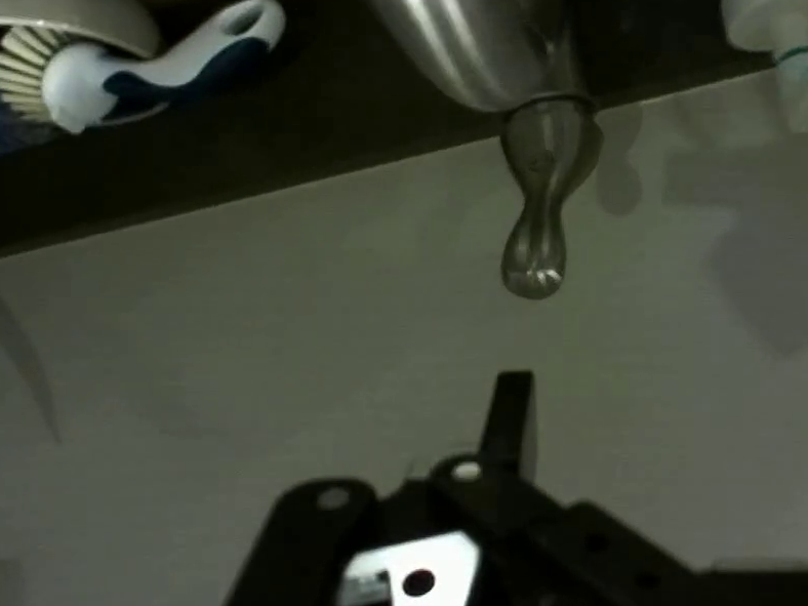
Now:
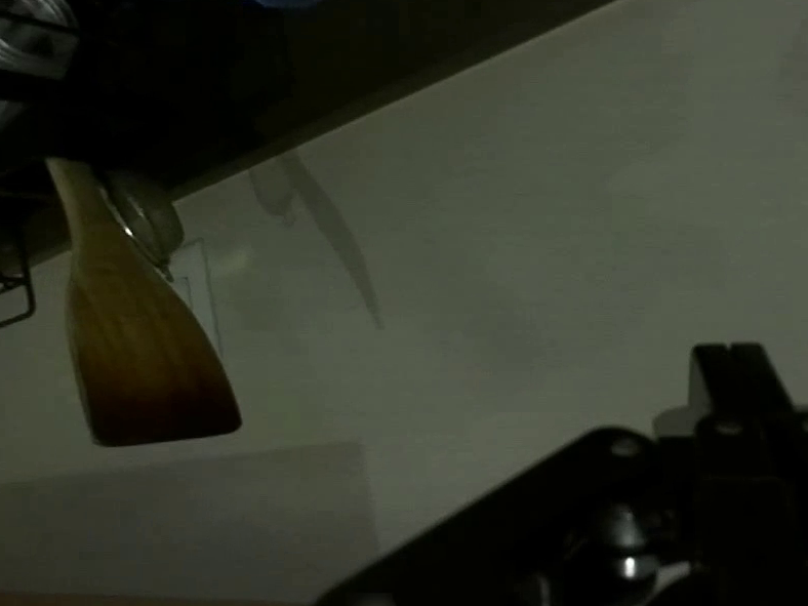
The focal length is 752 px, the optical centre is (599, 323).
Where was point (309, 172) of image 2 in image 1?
out of view
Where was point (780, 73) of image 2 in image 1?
[432, 255]
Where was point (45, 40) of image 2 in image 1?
out of view
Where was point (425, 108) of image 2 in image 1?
[127, 243]
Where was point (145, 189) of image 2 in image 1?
out of view
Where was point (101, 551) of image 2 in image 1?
out of view
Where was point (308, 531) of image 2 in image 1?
out of view
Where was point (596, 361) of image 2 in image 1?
[272, 477]
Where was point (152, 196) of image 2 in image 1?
out of view
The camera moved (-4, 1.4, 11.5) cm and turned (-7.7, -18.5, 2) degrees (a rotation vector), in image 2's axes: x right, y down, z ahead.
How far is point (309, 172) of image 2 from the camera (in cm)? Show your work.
In image 1: out of view, so can't triangulate
Estimated depth ≈ 53.0 cm
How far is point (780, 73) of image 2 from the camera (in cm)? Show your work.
In image 1: (432, 255)
Lens distortion: small
With the camera's turn undone = (432, 255) rotated by (7.7, 18.5, -2) degrees = (673, 154)
Shift in x = 673 − 780 = -107 px
Pixels from centre = 673 − 599 = 74 px
Depth = (focal length × move right − pixels from centre × move ahead) ÷ shift = (752 × (-4) − 74 × 11.5) ÷ (-107) = (-3008 − 851) ÷ (-107) = -3859 ÷ (-107) = 36.1 cm
